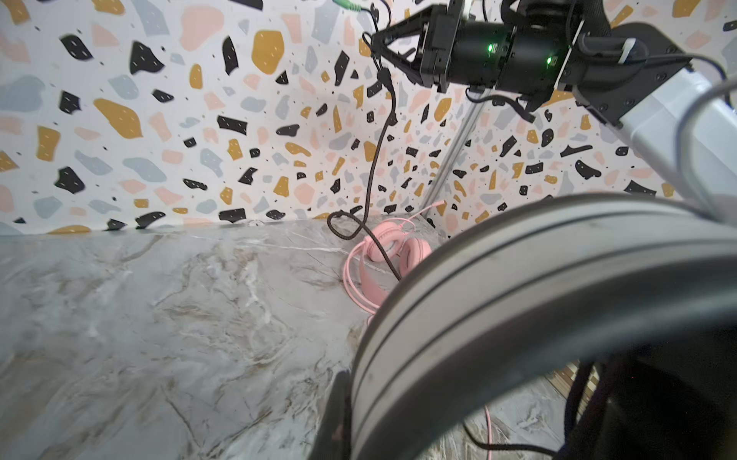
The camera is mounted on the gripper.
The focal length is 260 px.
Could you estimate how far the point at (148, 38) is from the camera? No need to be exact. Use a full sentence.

The distance from the camera to the point at (148, 38) comes out to 0.37 m.

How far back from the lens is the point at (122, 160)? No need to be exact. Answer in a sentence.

The estimated depth of the point at (122, 160) from the camera is 0.43 m.

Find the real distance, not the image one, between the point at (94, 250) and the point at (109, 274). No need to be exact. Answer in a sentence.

The point at (109, 274) lies at a distance from the point at (94, 250) of about 0.06 m.

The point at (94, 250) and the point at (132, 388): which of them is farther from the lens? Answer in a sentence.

Of the point at (94, 250) and the point at (132, 388), the more distant from the viewpoint is the point at (94, 250).

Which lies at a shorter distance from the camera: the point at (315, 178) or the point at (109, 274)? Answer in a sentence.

Checking the point at (315, 178) against the point at (109, 274), the one with less depth is the point at (109, 274).

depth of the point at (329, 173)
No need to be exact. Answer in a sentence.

The point at (329, 173) appears at a camera distance of 0.68 m.

